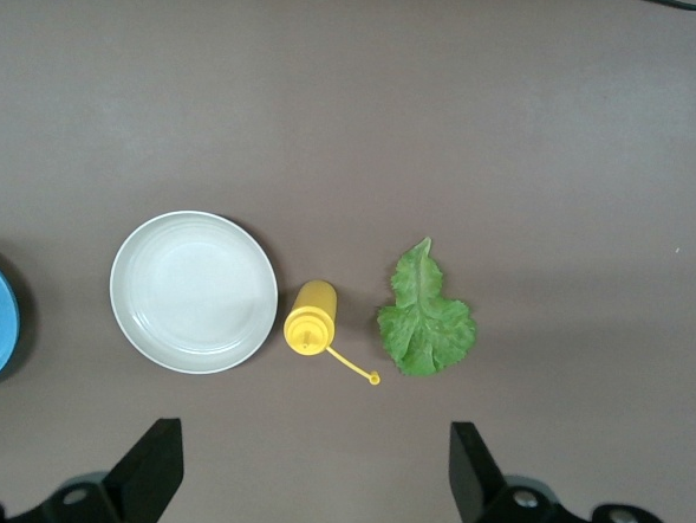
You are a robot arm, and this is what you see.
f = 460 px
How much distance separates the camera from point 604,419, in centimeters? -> Looks like 59.5 cm.
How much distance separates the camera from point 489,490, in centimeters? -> Looks like 11.2 cm.
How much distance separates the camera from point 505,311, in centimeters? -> Looks like 57.1 cm.
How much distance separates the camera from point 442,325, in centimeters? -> Looks like 56.3 cm.
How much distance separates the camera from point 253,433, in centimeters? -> Looks like 59.6 cm.
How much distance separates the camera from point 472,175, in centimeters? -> Looks like 54.3 cm.
